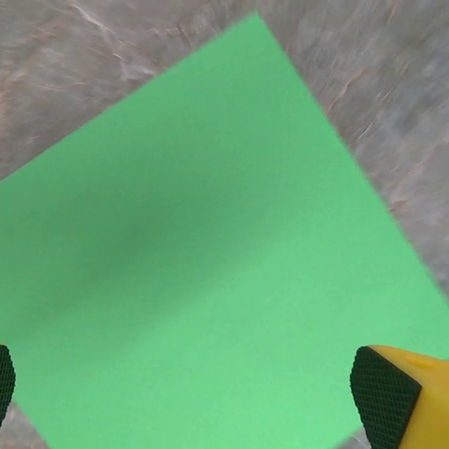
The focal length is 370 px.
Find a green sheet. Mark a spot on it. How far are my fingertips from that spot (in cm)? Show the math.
Where the fingertips would meet: pixel (181, 361), depth: about 9.4 cm
Green sheet: pixel (184, 273), depth: about 16.7 cm
Forward = object depth - fingertip depth = 16.7 - 9.4 = 7.3 cm
Right of the fingertips: about 0.2 cm
Down from the fingertips: about -1.3 cm
Distance = sqrt(forward^2 + right^2 + down^2) = sqrt(7.3^2 + 0.2^2 + (-1.3)^2) = 7.4 cm
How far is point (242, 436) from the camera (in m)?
0.170
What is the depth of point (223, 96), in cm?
16.7
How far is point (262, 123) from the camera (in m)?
0.168
